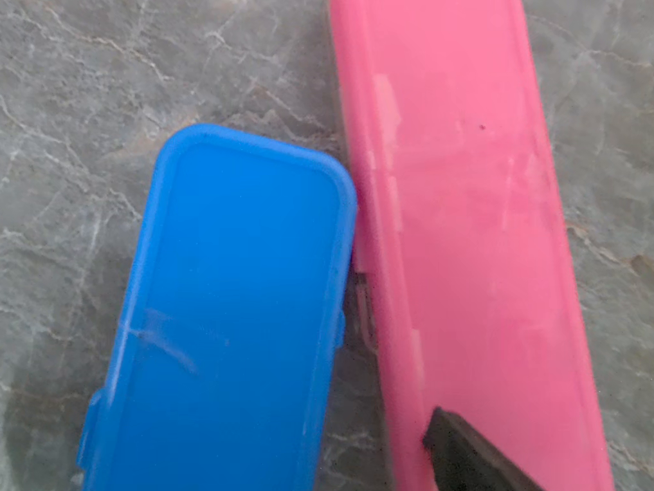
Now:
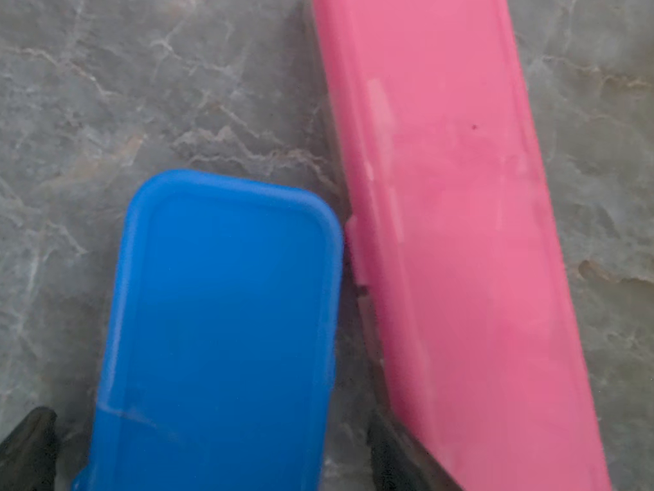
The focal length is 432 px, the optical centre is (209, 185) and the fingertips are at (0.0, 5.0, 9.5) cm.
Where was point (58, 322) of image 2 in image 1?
[114, 279]
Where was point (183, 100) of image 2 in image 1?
[233, 85]
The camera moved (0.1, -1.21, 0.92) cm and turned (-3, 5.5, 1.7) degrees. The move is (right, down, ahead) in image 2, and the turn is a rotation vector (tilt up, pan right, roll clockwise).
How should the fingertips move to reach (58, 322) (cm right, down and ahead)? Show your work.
Same point in image 1: (114, 279)
Lens distortion: small
Corrected for the turn = (114, 279) rotated by (3, -5.5, -1.7) degrees = (73, 261)
Disparity in y = 261 - 322 = -61 px
Pixels from centre = 261 - 185 = 76 px
Depth = (focal length × move down - pixels from centre × move ahead) / disparity = (432 × (-1.21) - 76 × 0.92) / (-61) = (-522.72 - 69.92) / (-61) = -592.64 / (-61) = 9.7 cm
Right of the camera ≈ -3.4 cm
Down from the camera ≈ 2.9 cm
From the fingertips = (right, down, depth) - fingertips = (-3.4, 2.9, 9.7) - (0.0, 5.0, 9.5) = (-3.4, -2.1, 0.2) cm
Between the fingers? no
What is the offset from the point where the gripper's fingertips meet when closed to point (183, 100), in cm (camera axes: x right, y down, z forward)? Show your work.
Same point in image 1: (233, 85)
Lens distortion: small
Corrected for the turn = (233, 85) rotated by (3, -5.5, -1.7) degrees = (188, 61)
Disparity in y = 61 - 100 = -39 px
Pixels from centre = 61 - 185 = -124 px
Depth = (focal length × move down - pixels from centre × move ahead) / disparity = (432 × (-1.21) - (-124) × 0.92) / (-39) = (-522.72 - (-114.08)) / (-39) = -408.64 / (-39) = 10.5 cm
Right of the camera = (x - centre x) × depth / focal length = (183 - 209) × 10.5 / 432 = -0.6 cm
Down from the camera = (y - centre y) × depth / focal length = (100 - 185) × 10.5 / 432 = -2.1 cm
From the fingertips = (right, down, depth) - fingertips = (-0.6, -2.1, 10.5) - (0.0, 5.0, 9.5) = (-0.6, -7.1, 1.0) cm
Between the fingers? no
